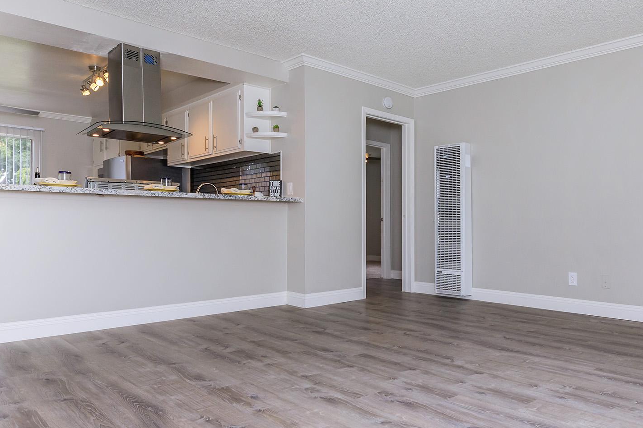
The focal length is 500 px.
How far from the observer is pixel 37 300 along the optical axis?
4.00m

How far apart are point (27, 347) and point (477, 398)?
305cm

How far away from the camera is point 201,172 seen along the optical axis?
25.3 feet

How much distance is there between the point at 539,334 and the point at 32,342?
3.75 m

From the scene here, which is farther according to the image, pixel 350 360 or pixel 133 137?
pixel 133 137

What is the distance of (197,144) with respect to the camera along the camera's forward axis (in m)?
6.69

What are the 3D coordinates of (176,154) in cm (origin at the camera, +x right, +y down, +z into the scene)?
(-195, -80, 727)

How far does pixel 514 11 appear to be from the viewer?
12.9ft

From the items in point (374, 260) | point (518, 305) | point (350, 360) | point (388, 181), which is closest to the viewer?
point (350, 360)

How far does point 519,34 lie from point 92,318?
432 cm

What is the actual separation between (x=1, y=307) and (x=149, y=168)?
400cm

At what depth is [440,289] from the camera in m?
5.68

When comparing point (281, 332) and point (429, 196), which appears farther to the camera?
point (429, 196)

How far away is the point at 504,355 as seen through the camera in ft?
10.3

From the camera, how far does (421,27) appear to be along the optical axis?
14.2ft

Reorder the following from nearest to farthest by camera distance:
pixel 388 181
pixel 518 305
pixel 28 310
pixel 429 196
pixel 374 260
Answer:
pixel 28 310
pixel 518 305
pixel 429 196
pixel 388 181
pixel 374 260

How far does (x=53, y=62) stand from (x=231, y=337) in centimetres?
381

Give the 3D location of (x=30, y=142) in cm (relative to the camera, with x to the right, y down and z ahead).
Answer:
(-426, -103, 808)

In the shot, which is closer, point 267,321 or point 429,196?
point 267,321

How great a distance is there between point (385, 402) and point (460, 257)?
344 centimetres

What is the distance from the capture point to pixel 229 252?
198 inches

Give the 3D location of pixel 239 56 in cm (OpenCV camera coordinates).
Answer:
(-77, -154, 516)

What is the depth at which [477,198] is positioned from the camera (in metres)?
5.56
